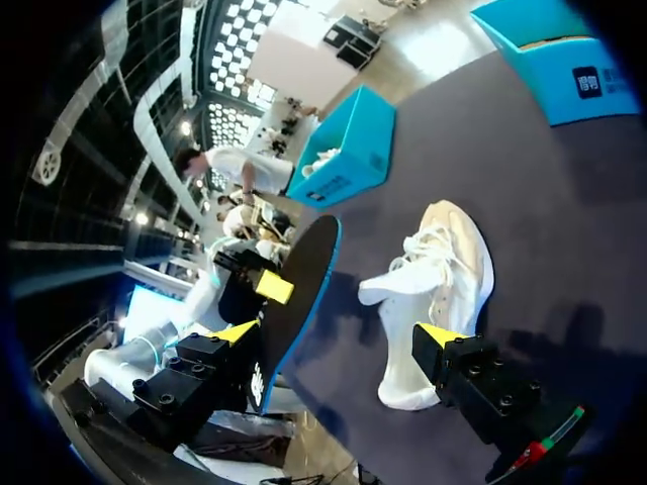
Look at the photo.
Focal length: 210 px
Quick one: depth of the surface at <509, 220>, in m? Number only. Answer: 0.225
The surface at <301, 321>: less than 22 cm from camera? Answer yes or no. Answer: yes
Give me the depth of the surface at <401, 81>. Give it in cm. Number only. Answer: 206.5
